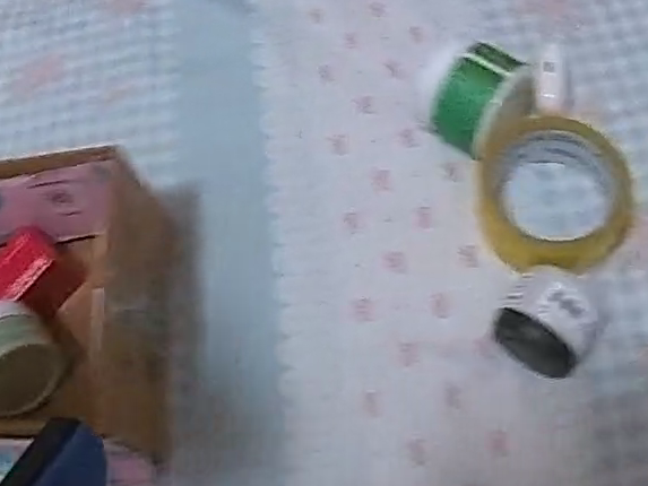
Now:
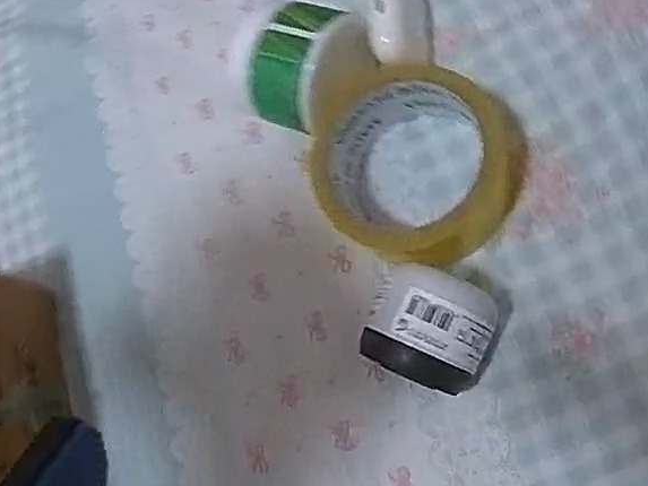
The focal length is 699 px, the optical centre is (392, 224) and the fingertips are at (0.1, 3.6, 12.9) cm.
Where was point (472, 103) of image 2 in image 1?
[610, 161]
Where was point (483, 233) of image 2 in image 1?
[593, 261]
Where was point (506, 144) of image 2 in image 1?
[627, 199]
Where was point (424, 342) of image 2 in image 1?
[557, 325]
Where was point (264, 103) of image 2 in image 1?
[442, 115]
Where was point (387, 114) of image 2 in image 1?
[531, 153]
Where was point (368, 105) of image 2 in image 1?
[526, 141]
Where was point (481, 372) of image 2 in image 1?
[578, 365]
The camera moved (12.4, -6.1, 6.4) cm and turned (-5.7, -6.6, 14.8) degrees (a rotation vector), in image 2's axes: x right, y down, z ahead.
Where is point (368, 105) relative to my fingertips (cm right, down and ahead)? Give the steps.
In image 1: (526, 141)
Lens distortion: small
With the camera's turn undone = (526, 141) rotated by (5.7, 6.6, -14.8) degrees = (578, 23)
Shift in x = 578 - 368 = 210 px
Pixels from centre = 578 - 392 = 186 px
Depth = (focal length × move right - pixels from centre × move ahead) / shift = (699 × 12.4 - 186 × 6.4) / 210 = (8667.6 - 1190.4) / 210 = 7477.2 / 210 = 35.6 cm
Right of the camera = (x - centre x) × depth / focal length = (368 - 392) × 35.6 / 699 = -1.2 cm
Down from the camera = (y - centre y) × depth / focal length = (105 - 224) × 35.6 / 699 = -6.1 cm
Offset = (right, down, depth) - fingertips = (-1.2, -6.1, 35.6) - (0.1, 3.6, 12.9) = (-1.3, -9.7, 22.7) cm
Between the fingers? no
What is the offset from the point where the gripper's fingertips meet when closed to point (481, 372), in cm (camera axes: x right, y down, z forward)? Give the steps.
In image 1: (578, 365)
Lens distortion: small
With the camera's turn undone = (578, 365) rotated by (5.7, 6.6, -14.8) degrees = (686, 235)
Shift in x = 686 - 481 = 205 px
Pixels from centre = 686 - 392 = 294 px
Depth = (focal length × move right - pixels from centre × move ahead) / shift = (699 × 12.4 - 294 × 6.4) / 205 = (8667.6 - 1881.6) / 205 = 6786 / 205 = 33.1 cm
Right of the camera ≈ 4.3 cm
Down from the camera ≈ 7.2 cm
Offset = (right, down, depth) - fingertips = (4.3, 7.2, 33.1) - (0.1, 3.6, 12.9) = (4.2, 3.6, 20.2) cm
Between the fingers? no
